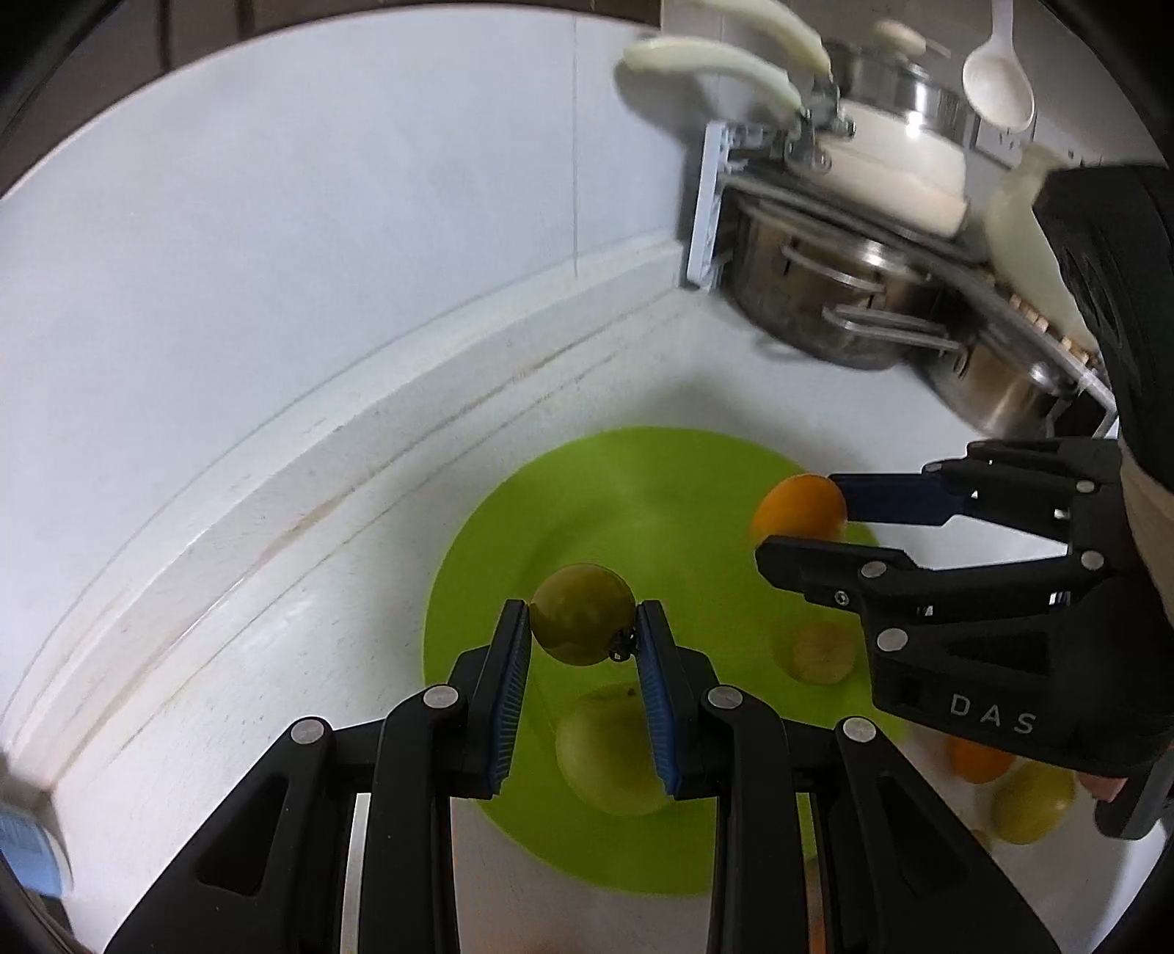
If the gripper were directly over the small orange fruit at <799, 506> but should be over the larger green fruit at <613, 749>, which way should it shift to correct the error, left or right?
left

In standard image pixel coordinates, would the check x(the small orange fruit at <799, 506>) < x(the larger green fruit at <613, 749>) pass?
no

